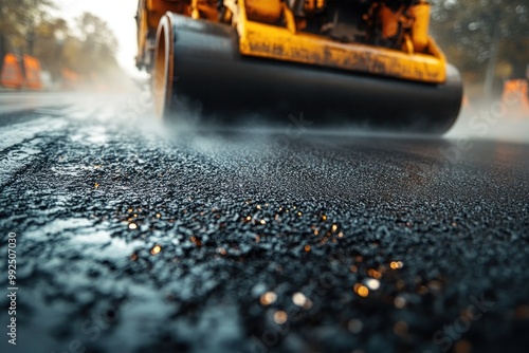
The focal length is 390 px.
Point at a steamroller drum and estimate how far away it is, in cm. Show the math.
Position in the image: (286, 87)
Edges: (154, 66), (457, 114)
Size in pixels = √((457 − 154)² + (114 − 66)²) = 307 px
Physical size ≈ 160.0 cm
Depth = focal length × physical size / size in pixels = 390 × 160.0 / 307 = 203.3 cm
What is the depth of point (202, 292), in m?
1.404
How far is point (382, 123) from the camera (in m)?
2.167
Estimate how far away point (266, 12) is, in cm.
206.3
